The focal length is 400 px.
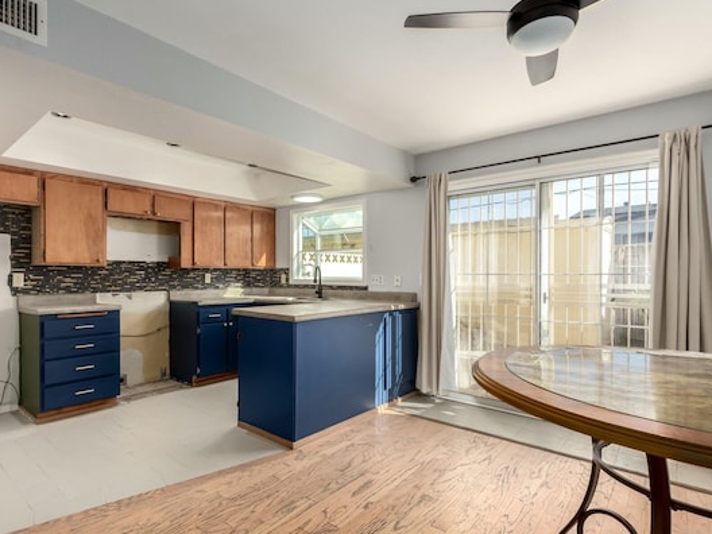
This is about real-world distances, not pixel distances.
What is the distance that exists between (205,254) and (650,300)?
4225 millimetres

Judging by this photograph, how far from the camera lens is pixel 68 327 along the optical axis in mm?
3179

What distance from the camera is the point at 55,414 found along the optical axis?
309cm

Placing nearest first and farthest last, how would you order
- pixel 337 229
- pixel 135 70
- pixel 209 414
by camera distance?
pixel 135 70 → pixel 209 414 → pixel 337 229

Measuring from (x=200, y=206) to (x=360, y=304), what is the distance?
93.5 inches

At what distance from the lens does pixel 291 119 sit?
278 cm

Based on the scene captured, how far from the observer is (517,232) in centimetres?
370

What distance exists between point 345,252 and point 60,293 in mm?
2951

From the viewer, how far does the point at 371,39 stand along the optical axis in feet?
6.93

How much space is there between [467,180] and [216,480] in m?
3.20

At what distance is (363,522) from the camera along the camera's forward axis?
6.38 ft

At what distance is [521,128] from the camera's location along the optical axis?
351 cm

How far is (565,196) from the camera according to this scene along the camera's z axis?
3.48 meters

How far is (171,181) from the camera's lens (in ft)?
13.3

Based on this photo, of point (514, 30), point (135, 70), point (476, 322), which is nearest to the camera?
point (514, 30)

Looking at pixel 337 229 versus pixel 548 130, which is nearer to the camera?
pixel 548 130

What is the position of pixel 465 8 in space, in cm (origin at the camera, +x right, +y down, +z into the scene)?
(51, -120, 192)

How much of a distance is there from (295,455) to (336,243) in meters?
2.70

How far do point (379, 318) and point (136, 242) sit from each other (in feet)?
9.28

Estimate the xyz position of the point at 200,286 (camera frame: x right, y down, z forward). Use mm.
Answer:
(-1963, 246, 4878)

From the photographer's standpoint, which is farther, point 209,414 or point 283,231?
point 283,231

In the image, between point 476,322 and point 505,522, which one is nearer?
point 505,522

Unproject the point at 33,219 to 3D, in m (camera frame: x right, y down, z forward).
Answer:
(-2.92, -0.43, 3.40)
